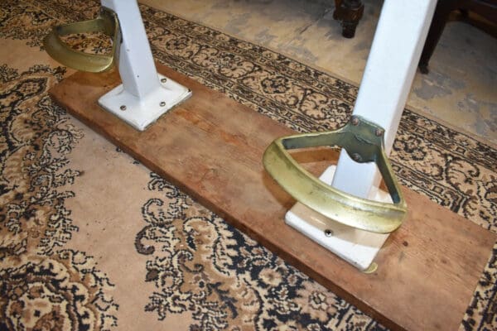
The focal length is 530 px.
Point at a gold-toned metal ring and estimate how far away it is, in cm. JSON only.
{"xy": [327, 194], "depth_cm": 69.8}
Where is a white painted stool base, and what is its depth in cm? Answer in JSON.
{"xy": [341, 234], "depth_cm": 89.5}
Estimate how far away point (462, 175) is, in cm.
109.8
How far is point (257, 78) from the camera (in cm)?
133.0
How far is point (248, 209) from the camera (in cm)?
96.2
